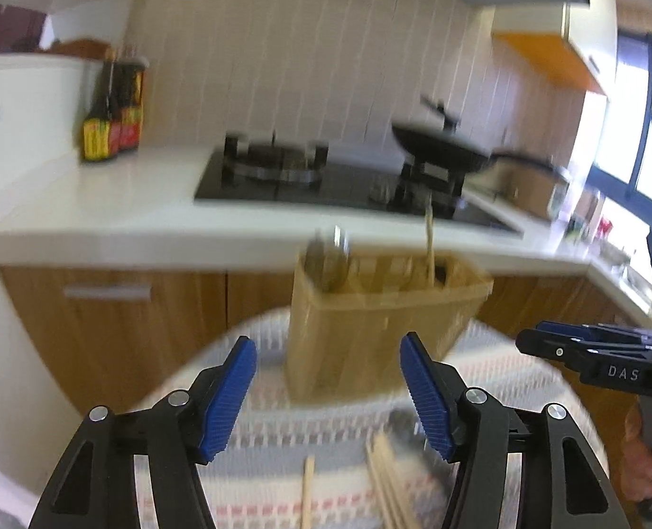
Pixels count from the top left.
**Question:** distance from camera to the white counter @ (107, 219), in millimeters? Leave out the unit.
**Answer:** 280

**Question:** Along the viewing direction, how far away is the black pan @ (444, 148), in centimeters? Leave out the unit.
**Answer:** 58.1

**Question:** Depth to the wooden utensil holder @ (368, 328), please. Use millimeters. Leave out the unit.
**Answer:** 218

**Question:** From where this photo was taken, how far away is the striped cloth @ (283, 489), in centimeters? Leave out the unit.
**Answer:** 18.9

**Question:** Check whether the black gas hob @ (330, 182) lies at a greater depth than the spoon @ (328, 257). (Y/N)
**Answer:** Y

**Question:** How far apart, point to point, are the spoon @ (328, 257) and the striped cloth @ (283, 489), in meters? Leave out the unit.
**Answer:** 0.205

